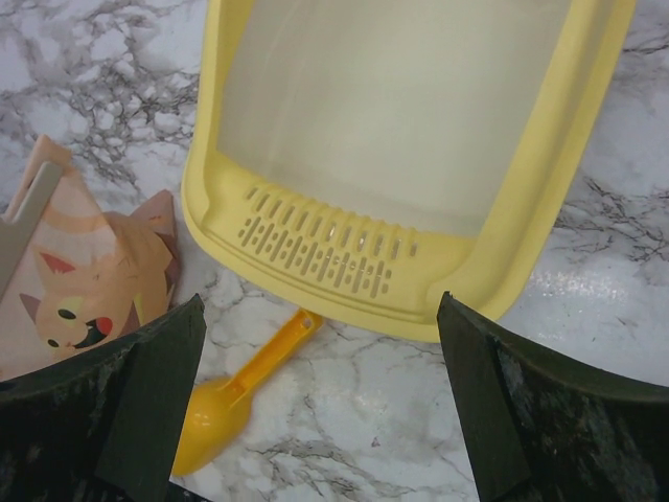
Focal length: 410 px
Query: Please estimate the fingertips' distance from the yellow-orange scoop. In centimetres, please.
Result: 26.5 cm.
